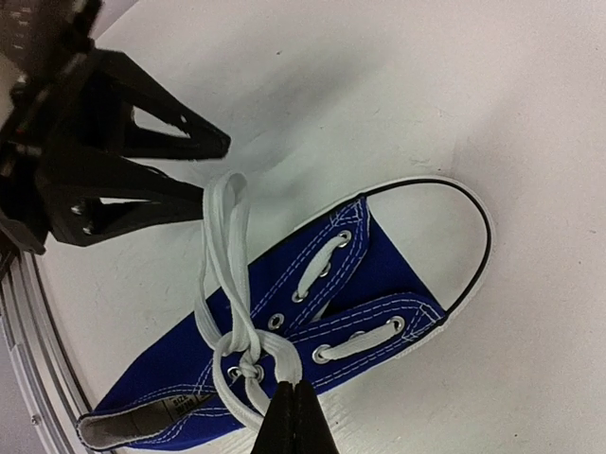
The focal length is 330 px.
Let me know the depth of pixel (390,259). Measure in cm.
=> 14.5 cm.
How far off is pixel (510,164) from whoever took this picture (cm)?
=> 17.8 cm.
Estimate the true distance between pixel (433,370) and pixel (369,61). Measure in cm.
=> 22.2 cm.
